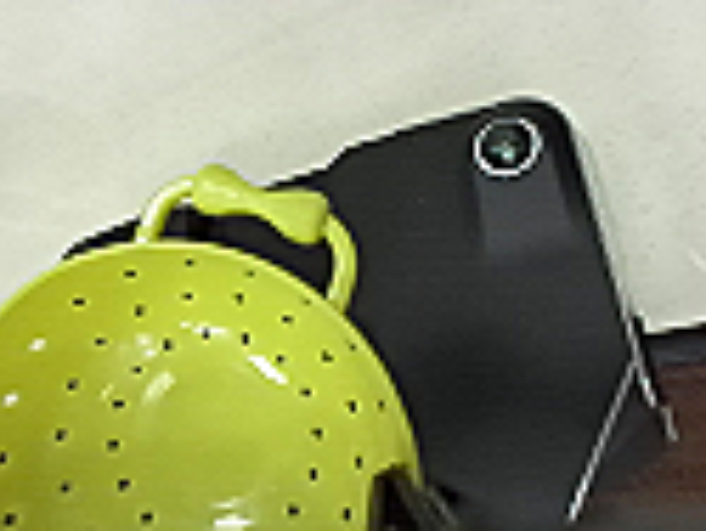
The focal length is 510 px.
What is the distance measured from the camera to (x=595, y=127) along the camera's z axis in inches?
26.93

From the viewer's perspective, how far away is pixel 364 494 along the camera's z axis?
139mm

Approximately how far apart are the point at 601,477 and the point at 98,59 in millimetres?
1128

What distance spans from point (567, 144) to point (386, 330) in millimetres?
219

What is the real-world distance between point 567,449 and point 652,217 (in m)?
0.416

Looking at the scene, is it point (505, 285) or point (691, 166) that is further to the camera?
point (691, 166)

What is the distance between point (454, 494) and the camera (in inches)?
15.28

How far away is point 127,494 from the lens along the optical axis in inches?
5.61

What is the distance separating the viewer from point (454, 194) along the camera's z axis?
458 mm

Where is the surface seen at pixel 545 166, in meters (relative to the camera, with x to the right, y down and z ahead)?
(0.161, -0.083, 0.435)

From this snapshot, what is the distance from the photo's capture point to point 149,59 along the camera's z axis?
96.1cm

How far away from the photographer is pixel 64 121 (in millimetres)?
1022

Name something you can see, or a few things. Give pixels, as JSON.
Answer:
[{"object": "yellow-green bowl", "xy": [160, 398]}]

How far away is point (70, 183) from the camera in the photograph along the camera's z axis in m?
1.006

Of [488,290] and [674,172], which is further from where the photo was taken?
[674,172]

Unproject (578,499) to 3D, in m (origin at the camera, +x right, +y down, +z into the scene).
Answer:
(0.155, 0.162, 0.356)

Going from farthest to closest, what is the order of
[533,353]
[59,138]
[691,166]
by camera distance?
[59,138], [691,166], [533,353]

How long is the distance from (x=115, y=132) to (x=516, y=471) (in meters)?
0.935
